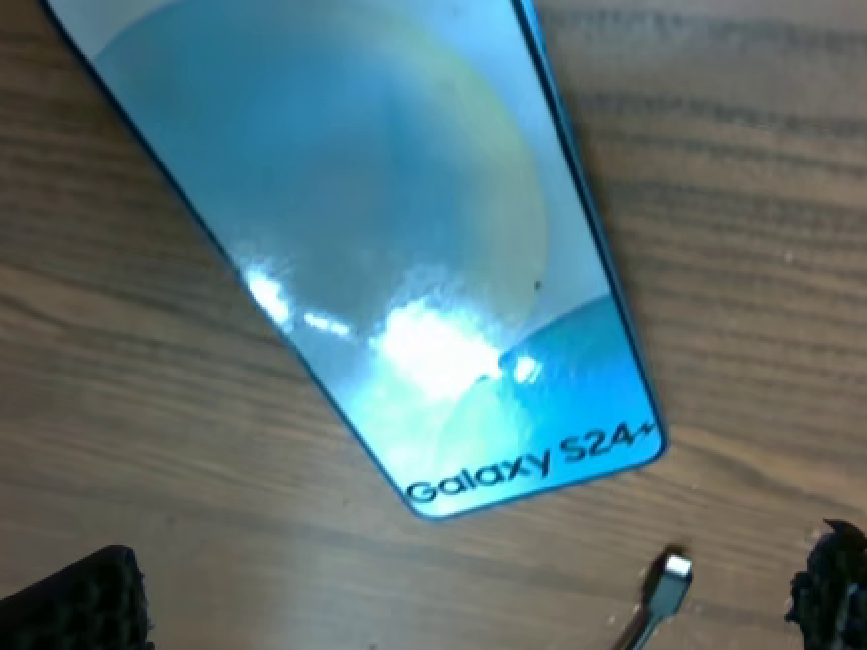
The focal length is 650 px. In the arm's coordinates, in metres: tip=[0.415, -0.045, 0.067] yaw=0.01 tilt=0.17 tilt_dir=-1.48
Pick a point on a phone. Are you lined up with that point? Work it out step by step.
Phone: at (346, 117)
Going straight down, the gripper lands at: (449, 339)
Gap right in the image ≈ -0.019 m
Gap up in the image ≈ 0.049 m
Image right, in the arm's axes = (cos(yaw), sin(yaw)) = (cos(0.01), sin(0.01)) = (1.000, 0.010)
Image up, in the arm's axes = (-sin(yaw), cos(yaw)) = (-0.010, 1.000)
Move = gap right * image right + gap up * image up = -0.019 * (1.000, 0.010) + 0.049 * (-0.010, 1.000) = (-0.019, 0.049) m
Goal = tip + move = (0.415, -0.045) + (-0.019, 0.049) = (0.396, 0.004) m
Distance to move = sqrt((-0.019)^2 + 0.049^2) = 0.053 m
Lined up (within 0.02 m)? 0.053 >= 0.02, so no
